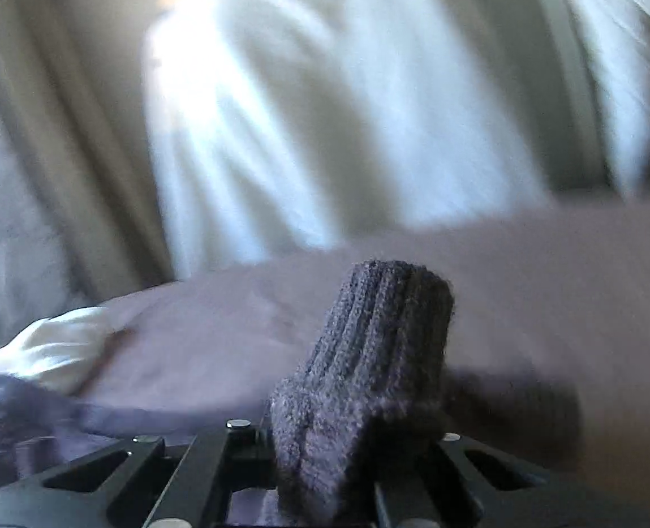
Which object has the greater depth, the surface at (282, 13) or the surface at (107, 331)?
the surface at (282, 13)

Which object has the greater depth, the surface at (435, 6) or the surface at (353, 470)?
the surface at (435, 6)

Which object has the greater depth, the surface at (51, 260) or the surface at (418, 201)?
the surface at (51, 260)

